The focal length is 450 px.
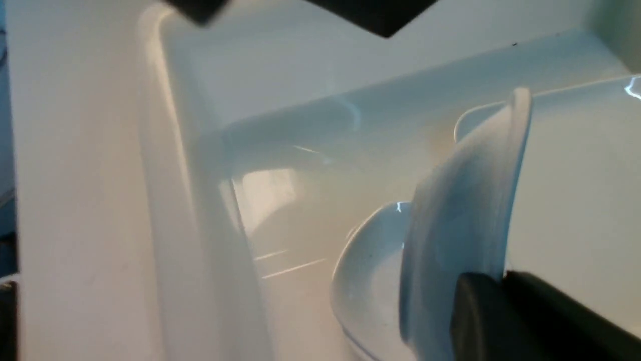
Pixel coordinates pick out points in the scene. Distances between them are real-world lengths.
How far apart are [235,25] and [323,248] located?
215 mm

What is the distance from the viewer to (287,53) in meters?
0.451

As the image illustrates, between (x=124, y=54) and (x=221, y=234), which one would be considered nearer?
(x=221, y=234)

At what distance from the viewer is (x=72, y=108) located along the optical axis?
1.611 ft

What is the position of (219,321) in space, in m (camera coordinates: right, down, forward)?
(-0.092, 0.110, 0.379)

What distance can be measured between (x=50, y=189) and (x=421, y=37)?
0.406 meters

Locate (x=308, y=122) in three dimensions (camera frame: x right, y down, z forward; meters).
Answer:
(-0.023, -0.070, 0.475)

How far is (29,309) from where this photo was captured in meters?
0.391

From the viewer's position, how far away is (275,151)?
0.460m

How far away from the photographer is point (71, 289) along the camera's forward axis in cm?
39.9

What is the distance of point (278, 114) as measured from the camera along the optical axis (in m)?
0.482

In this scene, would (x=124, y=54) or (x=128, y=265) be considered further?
(x=124, y=54)

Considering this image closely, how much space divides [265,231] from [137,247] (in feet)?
0.379

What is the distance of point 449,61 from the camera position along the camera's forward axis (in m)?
0.508

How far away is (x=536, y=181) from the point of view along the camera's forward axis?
41.4 centimetres

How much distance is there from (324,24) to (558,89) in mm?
240

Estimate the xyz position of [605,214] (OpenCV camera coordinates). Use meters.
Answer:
(0.238, 0.023, 0.395)

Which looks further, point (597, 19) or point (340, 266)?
point (597, 19)

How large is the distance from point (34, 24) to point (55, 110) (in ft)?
0.473

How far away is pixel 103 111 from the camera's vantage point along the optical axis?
1.600ft

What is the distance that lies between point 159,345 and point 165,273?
0.060 metres
